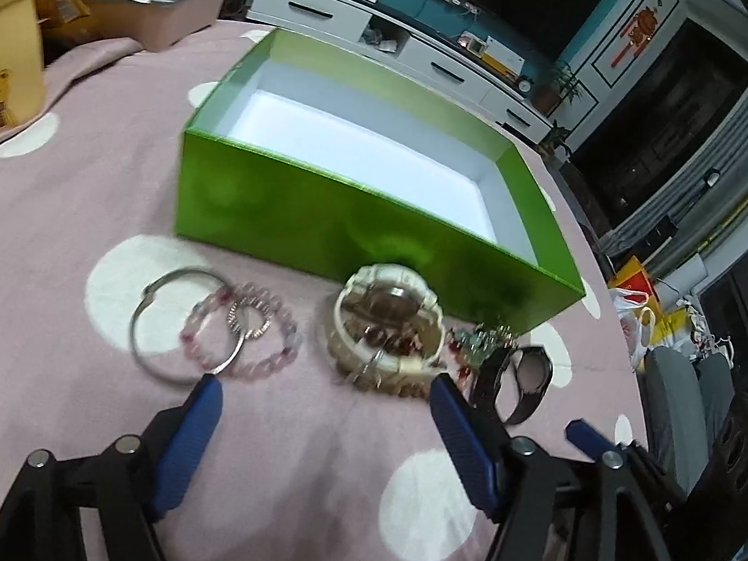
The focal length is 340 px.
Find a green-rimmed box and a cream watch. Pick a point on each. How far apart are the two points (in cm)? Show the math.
Green-rimmed box: at (292, 191), depth ≈ 14.8 cm
Cream watch: at (387, 310), depth ≈ 19.0 cm
Offset in the image plane ≈ 7.5 cm
Depth offset = 19.0 - 14.8 = 4.2 cm
Distance = √(offset in the image plane² + depth offset²) = √(7.5² + 4.2²) = 8.6 cm
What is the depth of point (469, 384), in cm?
20.7
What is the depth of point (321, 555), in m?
0.12
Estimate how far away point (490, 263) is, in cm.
17.6
